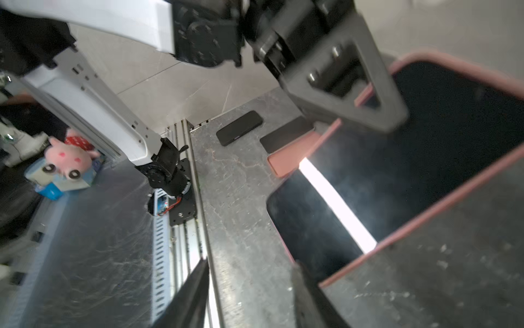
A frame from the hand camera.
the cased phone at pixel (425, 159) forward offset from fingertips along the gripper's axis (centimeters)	3
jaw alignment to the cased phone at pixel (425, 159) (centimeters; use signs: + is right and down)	10, -4
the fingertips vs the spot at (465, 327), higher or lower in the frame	higher
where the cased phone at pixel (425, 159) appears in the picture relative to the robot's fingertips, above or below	above
